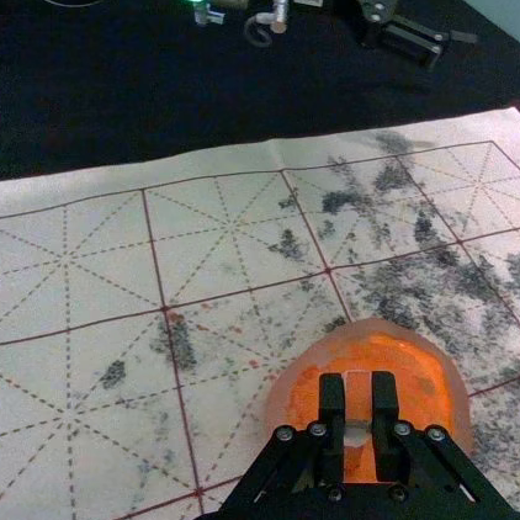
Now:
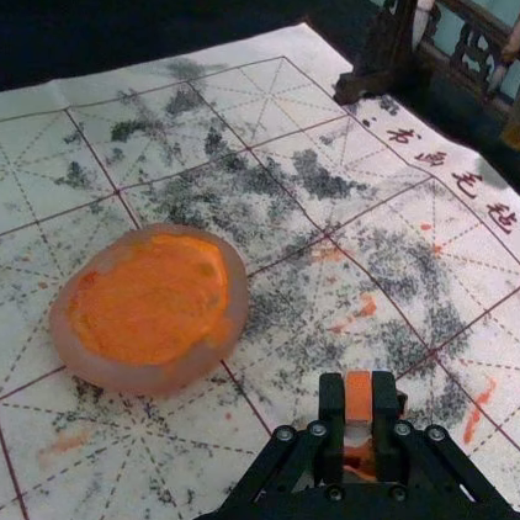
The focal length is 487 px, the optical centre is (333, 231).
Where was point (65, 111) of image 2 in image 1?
[281, 173]
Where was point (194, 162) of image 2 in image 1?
[403, 248]
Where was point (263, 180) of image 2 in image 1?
[475, 282]
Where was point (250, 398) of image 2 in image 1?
out of view
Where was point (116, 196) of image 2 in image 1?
[326, 275]
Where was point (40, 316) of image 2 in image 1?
[249, 400]
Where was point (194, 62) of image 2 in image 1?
[402, 136]
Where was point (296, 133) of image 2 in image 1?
[509, 232]
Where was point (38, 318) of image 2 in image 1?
[247, 402]
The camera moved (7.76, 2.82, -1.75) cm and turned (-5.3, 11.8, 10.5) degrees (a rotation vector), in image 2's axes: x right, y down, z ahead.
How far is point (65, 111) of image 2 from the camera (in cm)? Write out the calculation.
In image 1: (281, 173)
Lens distortion: small
Corrected for the turn = (281, 173) rotated by (5.3, -11.8, -10.5) degrees = (160, 144)
Shift in x = 160 − 65 = 95 px
Pixels from centre = 160 − 333 = -173 px
Depth = (focal length × move right − pixels from centre × move ahead) ÷ shift = (487 × 7.76 − (-173) × (-1.75)) ÷ 95 = (3779.12 − 302.75) ÷ 95 = 3476.37 ÷ 95 = 36.6 cm
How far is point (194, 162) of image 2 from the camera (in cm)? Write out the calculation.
In image 1: (403, 248)
Lens distortion: small
Corrected for the turn = (403, 248) rotated by (5.3, -11.8, -10.5) degrees = (300, 199)
Shift in x = 300 − 194 = 106 px
Pixels from centre = 300 − 333 = -33 px
Depth = (focal length × move right − pixels from centre × move ahead) ÷ shift = (487 × 7.76 − (-33) × (-1.75)) ÷ 106 = (3779.12 − 57.75) ÷ 106 = 3721.37 ÷ 106 = 35.1 cm
